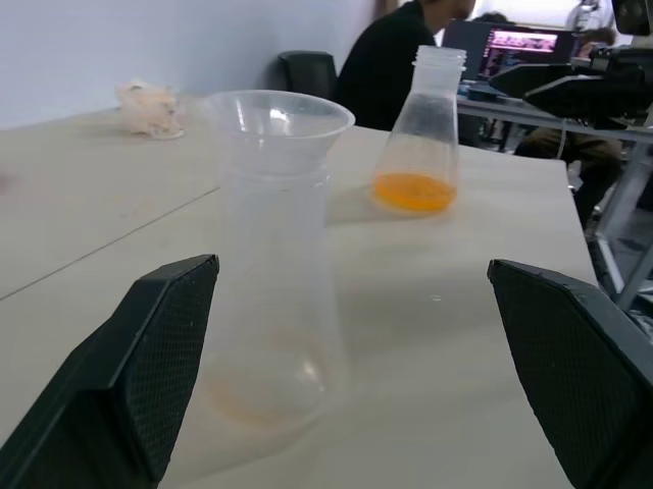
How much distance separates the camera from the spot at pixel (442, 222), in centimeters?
41.0 cm
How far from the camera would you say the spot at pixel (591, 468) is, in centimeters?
6.5 cm
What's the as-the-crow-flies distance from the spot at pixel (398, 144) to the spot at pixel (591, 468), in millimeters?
410 mm
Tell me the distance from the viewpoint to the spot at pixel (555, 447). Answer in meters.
0.074 m
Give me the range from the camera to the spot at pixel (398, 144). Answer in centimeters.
44.5 cm
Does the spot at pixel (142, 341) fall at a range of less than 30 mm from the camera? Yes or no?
no
